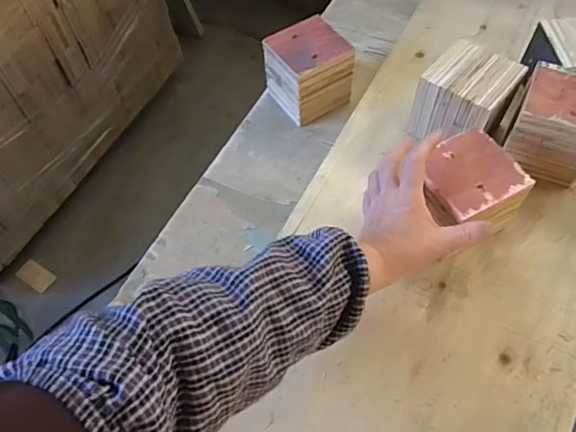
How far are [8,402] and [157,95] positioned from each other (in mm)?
1578

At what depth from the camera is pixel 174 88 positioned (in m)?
1.741

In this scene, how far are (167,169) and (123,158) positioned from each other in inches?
5.46

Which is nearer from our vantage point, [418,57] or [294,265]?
[294,265]

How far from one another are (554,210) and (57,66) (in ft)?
3.674

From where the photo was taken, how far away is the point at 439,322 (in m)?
0.492

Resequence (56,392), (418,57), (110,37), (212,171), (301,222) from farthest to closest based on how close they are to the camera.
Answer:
(110,37)
(418,57)
(212,171)
(301,222)
(56,392)

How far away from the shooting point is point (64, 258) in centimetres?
127.6

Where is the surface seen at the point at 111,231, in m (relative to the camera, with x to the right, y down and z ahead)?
(-0.525, 0.047, 1.373)

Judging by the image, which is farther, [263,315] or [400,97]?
[400,97]

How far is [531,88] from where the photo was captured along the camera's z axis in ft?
1.849

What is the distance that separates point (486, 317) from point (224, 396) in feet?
1.021

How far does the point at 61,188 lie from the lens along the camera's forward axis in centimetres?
129.6

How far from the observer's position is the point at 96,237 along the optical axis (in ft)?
4.401

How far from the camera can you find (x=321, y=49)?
0.637 metres

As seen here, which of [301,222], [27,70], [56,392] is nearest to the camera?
[56,392]

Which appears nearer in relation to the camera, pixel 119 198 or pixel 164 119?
pixel 119 198

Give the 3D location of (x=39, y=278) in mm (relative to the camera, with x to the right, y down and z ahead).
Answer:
(-659, 168, 1213)

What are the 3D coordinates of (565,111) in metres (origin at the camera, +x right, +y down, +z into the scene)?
(0.309, -0.114, 0.530)

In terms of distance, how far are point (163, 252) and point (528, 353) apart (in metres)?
0.426

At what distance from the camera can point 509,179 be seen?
18.84 inches

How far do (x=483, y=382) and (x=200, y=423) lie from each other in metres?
0.295

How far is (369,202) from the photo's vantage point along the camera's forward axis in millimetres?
501
